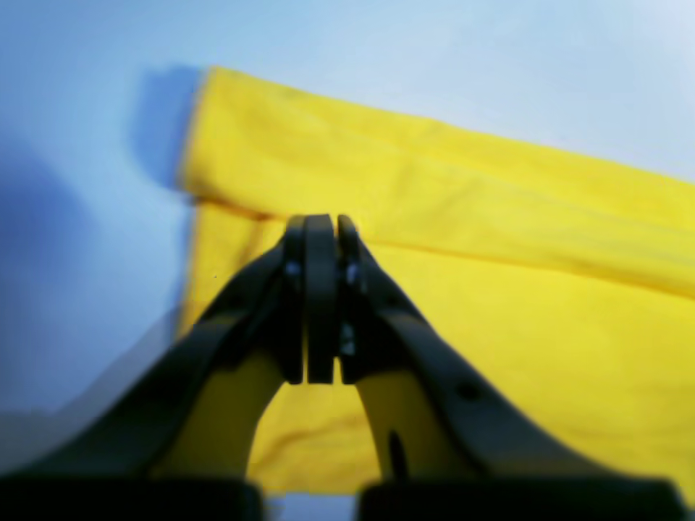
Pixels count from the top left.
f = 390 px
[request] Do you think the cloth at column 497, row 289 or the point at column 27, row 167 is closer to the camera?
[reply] the point at column 27, row 167
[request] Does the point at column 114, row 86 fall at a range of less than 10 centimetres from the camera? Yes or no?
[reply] no
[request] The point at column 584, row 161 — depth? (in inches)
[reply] 10.5 inches
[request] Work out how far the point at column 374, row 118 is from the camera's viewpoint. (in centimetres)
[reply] 22.9 centimetres
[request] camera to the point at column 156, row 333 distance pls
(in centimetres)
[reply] 18.4 centimetres
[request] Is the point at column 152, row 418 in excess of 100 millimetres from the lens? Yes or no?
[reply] no
